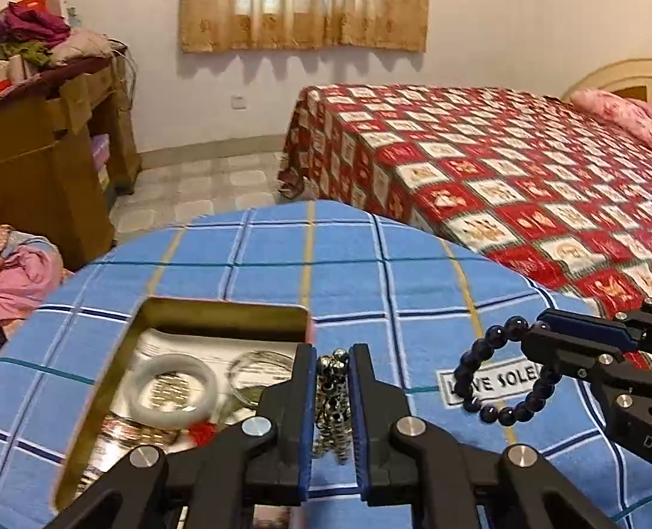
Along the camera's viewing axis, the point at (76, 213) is 1018 millimetres out.
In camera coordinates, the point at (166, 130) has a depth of 1977 millimetres.
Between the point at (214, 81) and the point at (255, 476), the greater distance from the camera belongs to the point at (214, 81).
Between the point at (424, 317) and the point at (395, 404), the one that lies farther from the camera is the point at (424, 317).
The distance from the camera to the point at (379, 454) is 73 millimetres.
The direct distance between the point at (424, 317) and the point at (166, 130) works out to 2146 millimetres.
